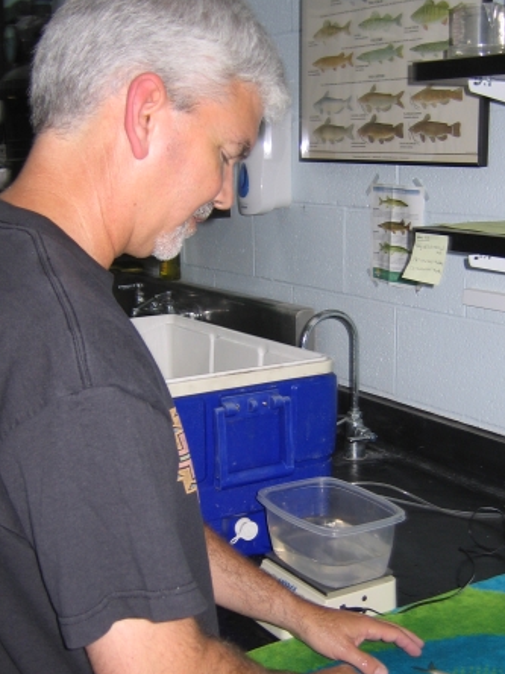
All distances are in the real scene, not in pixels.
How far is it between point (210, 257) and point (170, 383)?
3.68 feet

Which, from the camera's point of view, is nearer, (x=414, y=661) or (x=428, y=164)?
(x=414, y=661)

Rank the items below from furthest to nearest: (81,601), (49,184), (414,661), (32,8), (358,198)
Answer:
(32,8) > (358,198) > (414,661) > (49,184) > (81,601)

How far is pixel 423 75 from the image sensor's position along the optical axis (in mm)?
1353

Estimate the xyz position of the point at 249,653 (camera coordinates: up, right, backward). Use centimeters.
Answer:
(-42, 0, -113)

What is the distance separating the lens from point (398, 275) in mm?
1851

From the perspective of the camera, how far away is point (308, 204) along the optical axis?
83.4 inches

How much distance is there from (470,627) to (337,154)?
1152 millimetres

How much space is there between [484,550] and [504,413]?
304mm

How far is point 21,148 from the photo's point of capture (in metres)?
2.92

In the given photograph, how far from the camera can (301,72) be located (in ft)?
6.82

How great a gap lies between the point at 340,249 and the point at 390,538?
0.85 metres

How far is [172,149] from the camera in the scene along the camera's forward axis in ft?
2.78

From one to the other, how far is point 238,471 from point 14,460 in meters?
0.95

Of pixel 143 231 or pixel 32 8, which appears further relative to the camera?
pixel 32 8

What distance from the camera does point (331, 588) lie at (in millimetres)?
1280

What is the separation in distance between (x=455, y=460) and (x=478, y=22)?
832mm

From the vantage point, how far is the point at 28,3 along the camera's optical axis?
10.4ft

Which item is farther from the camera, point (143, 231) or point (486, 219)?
point (486, 219)

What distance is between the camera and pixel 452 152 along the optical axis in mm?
1662

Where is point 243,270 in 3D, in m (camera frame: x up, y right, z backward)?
(0.18, -0.03, -2.41)

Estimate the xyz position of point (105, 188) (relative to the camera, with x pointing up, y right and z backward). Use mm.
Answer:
(141, -140, -833)

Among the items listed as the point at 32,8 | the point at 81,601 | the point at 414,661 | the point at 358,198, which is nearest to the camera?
the point at 81,601
